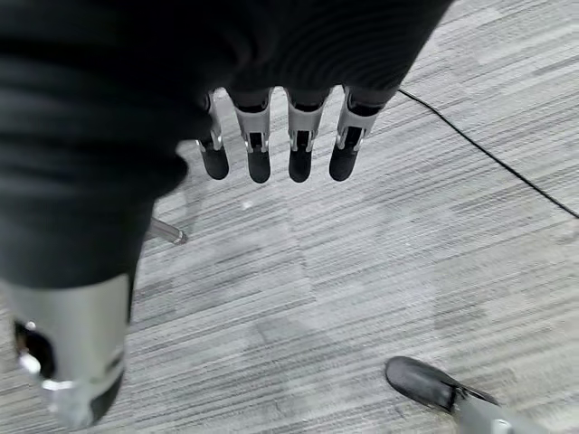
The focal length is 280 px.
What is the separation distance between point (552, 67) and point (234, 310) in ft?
2.703

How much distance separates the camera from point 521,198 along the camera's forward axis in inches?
21.04

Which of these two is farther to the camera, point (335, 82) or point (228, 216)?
point (228, 216)

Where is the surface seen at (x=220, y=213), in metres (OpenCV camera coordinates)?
(-0.129, -0.039, 0.661)

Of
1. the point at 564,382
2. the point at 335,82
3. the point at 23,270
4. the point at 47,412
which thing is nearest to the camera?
the point at 23,270

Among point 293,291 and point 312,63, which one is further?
point 293,291

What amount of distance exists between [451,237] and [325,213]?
242 mm

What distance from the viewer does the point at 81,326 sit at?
0.210 feet

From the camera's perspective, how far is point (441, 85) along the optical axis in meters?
0.622

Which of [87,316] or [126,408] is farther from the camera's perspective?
[126,408]

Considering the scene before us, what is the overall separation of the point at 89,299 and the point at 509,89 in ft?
2.615

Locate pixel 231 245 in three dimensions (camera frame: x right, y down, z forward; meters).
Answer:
(-0.100, 0.033, 0.636)

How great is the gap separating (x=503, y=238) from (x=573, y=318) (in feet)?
0.545

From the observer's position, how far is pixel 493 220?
1.760 ft

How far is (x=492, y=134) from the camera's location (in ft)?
1.877

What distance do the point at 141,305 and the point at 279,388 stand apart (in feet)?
1.151

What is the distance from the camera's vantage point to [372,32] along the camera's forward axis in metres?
0.064

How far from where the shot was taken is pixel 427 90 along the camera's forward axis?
626mm

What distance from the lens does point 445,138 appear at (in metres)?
0.591

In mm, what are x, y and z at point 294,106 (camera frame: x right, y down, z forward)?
(9, -61, 139)

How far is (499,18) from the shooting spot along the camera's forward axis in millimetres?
630

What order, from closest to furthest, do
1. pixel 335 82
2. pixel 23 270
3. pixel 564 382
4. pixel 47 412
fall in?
pixel 23 270 → pixel 335 82 → pixel 564 382 → pixel 47 412

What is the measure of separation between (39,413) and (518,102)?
1.233 m
